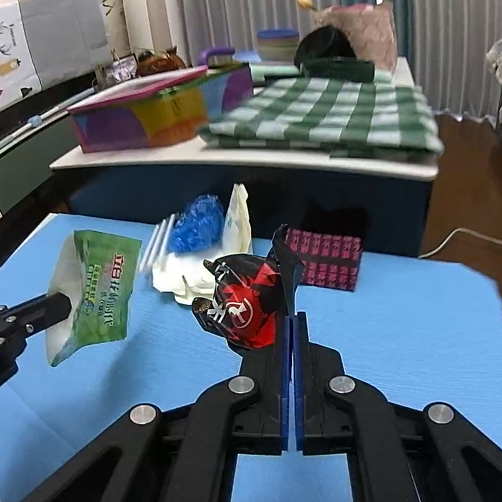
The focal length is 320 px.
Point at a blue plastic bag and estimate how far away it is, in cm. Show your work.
Position in the image: (197, 231)
Opposite edges: (193, 251), (201, 195)
Size in the image = √((201 − 193)² + (251 − 195)²) = 57 px
Physical size ≈ 6.2 cm
Depth = focal length × physical size / size in the image = 320 × 6.2 / 57 = 34.8 cm
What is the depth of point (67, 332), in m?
0.166
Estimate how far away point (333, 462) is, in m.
0.178
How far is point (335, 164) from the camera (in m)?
0.287
